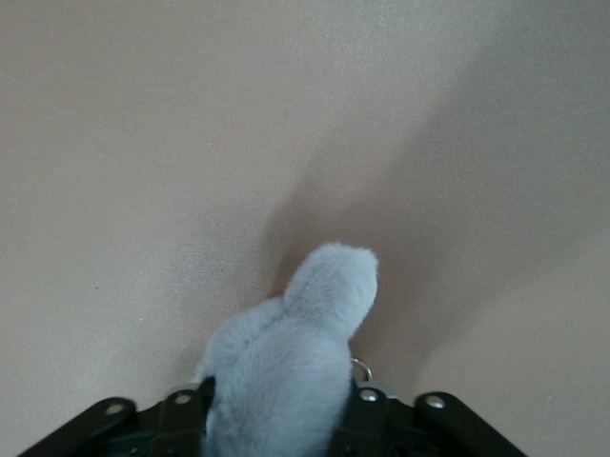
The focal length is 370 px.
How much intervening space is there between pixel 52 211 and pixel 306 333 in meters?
0.150

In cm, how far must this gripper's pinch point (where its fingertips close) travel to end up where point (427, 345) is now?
7.3

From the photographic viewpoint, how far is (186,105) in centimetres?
16.8

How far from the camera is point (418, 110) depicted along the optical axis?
0.158 m

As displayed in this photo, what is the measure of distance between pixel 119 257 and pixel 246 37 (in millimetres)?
123

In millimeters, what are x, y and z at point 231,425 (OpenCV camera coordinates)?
(-24, 61, 114)

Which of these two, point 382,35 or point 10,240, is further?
point 10,240

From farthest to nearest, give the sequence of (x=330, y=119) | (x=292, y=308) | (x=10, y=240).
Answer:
(x=10, y=240) → (x=330, y=119) → (x=292, y=308)

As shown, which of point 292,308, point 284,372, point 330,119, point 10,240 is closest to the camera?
point 284,372

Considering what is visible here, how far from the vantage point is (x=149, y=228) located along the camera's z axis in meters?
0.182

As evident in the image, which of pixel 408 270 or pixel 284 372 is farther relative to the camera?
pixel 408 270

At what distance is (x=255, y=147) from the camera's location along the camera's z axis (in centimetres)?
16.9

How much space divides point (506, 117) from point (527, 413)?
147mm

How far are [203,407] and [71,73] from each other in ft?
0.521

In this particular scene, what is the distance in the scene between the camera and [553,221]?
0.532 ft

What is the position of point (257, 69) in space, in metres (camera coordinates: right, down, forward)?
(-0.022, -0.070, 0.161)

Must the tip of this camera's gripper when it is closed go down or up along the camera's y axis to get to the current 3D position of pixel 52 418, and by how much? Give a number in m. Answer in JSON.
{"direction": "down", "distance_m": 0.053}

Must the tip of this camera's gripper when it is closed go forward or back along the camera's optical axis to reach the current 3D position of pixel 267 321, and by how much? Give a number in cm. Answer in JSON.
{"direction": "back", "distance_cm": 2.4}

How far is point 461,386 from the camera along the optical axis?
0.606 ft

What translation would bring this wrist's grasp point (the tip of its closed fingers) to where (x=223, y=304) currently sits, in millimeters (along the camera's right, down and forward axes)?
(-32, -22, 24)

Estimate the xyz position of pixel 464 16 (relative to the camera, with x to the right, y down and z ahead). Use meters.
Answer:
(0.064, -0.086, 0.147)

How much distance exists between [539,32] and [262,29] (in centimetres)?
11.3

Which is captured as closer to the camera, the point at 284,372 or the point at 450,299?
the point at 284,372

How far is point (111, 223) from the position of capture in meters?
0.184

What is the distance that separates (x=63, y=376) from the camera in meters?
0.210

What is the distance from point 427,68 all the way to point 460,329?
0.122 meters

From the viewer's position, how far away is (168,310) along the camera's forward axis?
0.191 m
